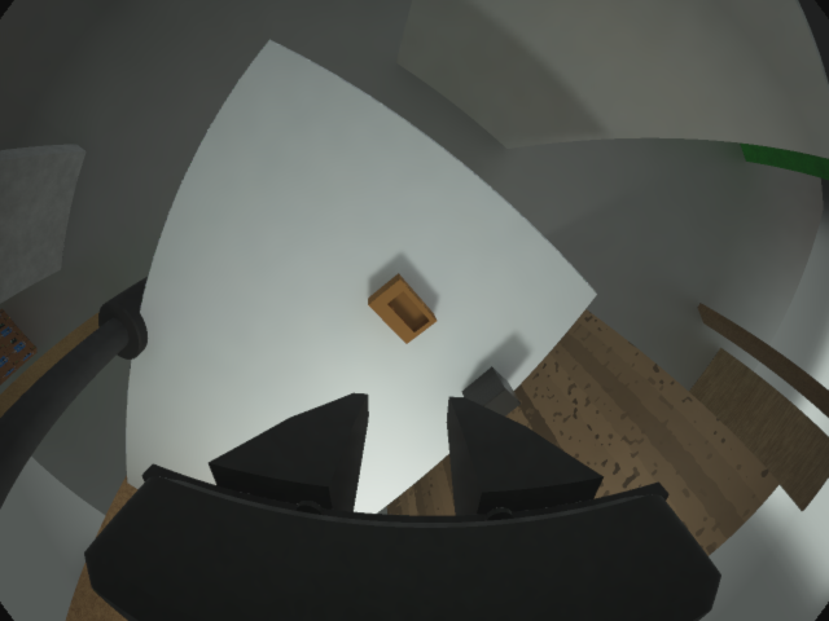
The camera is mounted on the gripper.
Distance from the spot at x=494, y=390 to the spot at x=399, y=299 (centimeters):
16.4 cm
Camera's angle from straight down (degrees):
25°
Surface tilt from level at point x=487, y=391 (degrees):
89°
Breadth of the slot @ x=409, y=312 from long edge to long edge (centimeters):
2.2 cm
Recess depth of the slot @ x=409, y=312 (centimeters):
1.1 cm
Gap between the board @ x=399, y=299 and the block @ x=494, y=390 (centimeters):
11.6 cm
